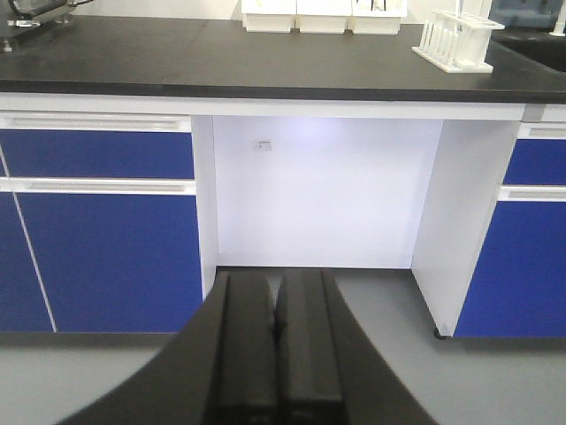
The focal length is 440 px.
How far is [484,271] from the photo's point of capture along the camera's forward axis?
103.9cm

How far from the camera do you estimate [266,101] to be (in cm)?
83.8

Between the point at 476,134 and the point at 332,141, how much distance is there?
0.371m

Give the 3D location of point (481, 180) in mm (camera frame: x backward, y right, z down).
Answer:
(-1006, 472, -30)

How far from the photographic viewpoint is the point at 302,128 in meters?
1.227

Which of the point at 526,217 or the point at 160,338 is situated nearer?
the point at 526,217

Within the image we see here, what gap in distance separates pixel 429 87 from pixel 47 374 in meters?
1.111

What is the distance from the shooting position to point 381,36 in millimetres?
1253

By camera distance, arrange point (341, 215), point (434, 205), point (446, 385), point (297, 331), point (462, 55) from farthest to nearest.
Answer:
point (341, 215), point (434, 205), point (446, 385), point (462, 55), point (297, 331)

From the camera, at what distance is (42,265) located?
1038 millimetres

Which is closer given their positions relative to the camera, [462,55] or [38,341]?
[462,55]

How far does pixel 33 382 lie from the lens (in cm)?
107.9

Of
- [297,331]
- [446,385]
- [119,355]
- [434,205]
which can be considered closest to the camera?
[297,331]

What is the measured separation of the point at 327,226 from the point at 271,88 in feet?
2.156

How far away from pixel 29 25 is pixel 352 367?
3.864 ft

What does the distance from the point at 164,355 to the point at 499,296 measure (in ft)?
3.829

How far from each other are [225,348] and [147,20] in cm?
145.8

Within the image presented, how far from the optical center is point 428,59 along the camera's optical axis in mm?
1032

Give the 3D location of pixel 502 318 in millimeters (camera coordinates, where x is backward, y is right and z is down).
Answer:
(-1109, 572, 313)

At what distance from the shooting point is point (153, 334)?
121.0 centimetres

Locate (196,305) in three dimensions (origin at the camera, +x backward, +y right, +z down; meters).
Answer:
(-1.112, -0.196, 0.285)

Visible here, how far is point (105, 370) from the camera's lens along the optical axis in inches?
43.85

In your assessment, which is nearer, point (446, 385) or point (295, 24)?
point (446, 385)
